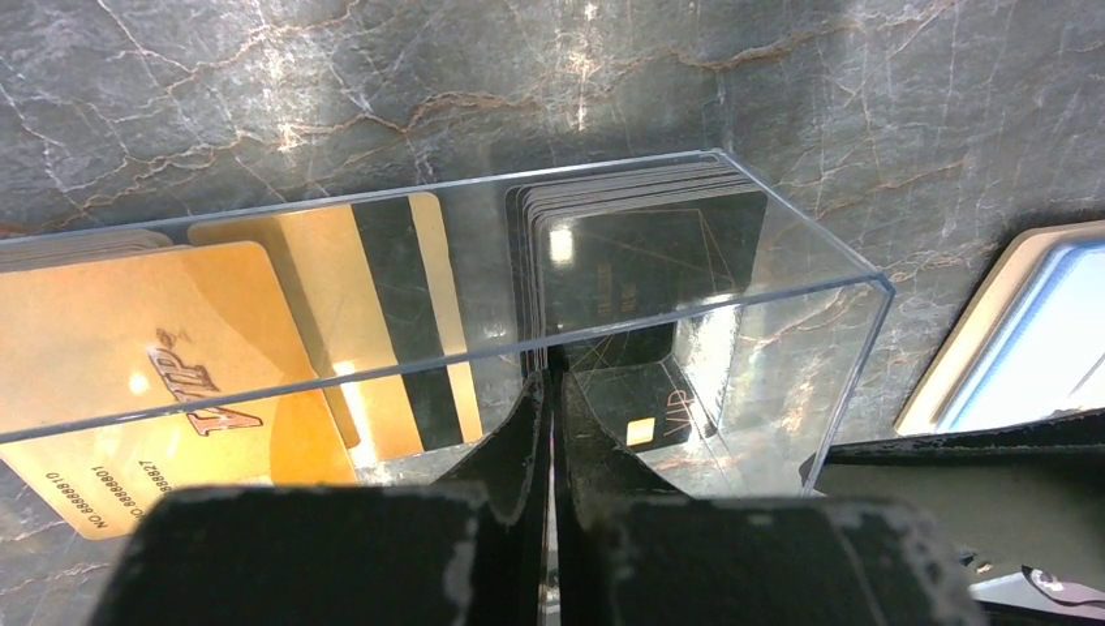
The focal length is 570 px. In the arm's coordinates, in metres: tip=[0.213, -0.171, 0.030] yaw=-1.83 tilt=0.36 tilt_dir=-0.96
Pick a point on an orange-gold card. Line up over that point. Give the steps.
Orange-gold card: pixel (159, 329)
Where the gripper would land: (535, 333)
Offset right in the picture ≈ -0.088 m
Offset up in the picture ≈ 0.026 m
Picture right, in the arm's axes = (cos(yaw), sin(yaw)) = (cos(-1.83), sin(-1.83)) = (-0.256, -0.967)
Picture up, in the arm's axes = (-sin(yaw), cos(yaw)) = (0.967, -0.256)
Move = offset right * picture right + offset up * picture up = -0.088 * (-0.256, -0.967) + 0.026 * (0.967, -0.256) = (0.048, 0.078) m
Goal = tip + move = (0.213, -0.171) + (0.048, 0.078) = (0.261, -0.093) m
Length of the move = sqrt(0.048^2 + 0.078^2) = 0.092 m
Lined up already (within 0.02 m)? 0.092 >= 0.02, so no
